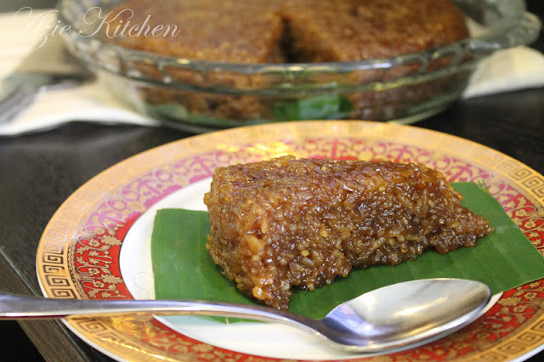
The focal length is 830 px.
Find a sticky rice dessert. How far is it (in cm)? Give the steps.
Pixel: (329, 220)
Opposite edges: (212, 230), (482, 217)
Span in pixels = √((482 − 212)² + (230 − 217)²) = 270 px
True span ≈ 10.0 cm
Depth = focal length × true span ÷ span in pixels = 830 × 10.0 ÷ 270 = 30.7 cm
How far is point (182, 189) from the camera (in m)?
0.36
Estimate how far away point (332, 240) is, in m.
0.31
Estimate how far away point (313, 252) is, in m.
0.30
